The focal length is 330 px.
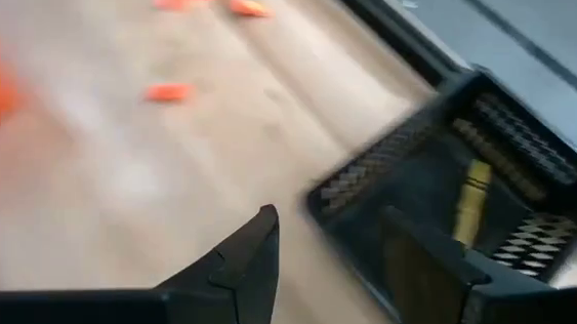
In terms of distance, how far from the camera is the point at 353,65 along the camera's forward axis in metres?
0.274

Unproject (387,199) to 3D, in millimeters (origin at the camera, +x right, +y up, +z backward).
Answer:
(69, -26, -227)

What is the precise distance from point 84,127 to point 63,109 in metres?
0.024

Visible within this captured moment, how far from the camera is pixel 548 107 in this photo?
1.066m

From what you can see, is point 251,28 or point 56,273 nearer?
point 56,273

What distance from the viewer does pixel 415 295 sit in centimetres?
7.7

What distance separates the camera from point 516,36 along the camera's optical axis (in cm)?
121.3

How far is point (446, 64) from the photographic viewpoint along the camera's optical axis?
25.4 cm

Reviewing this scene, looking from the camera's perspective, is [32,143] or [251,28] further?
[251,28]

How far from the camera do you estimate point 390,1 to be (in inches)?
11.25

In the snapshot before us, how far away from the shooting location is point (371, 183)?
0.224 m

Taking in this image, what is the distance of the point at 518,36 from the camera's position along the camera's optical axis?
47.73 inches

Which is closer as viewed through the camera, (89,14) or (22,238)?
(22,238)

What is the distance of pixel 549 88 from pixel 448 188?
1.204 meters

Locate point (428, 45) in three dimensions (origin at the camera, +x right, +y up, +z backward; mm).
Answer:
(113, 94, -262)

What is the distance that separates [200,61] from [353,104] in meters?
0.127

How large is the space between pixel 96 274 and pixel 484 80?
0.886ft

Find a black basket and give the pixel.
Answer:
(460, 185)
